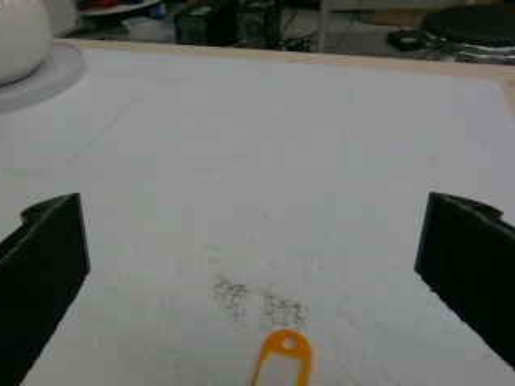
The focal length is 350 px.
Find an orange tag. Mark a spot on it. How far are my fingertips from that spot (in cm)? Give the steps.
Where the fingertips would meet: at (241, 212), depth ≈ 11.2 cm
Orange tag: at (284, 367), depth ≈ 15.2 cm
Forward = object depth − fingertip depth = 15.2 − 11.2 = 4.0 cm
Right of the fingertips ≈ 2.2 cm
Down from the fingertips ≈ 7.0 cm
Distance = √(forward² + right² + down²) = √(4.0² + 2.2² + 7.0²) = 8.4 cm
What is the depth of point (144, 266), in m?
0.201
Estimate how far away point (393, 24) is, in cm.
206.4
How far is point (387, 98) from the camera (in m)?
0.310
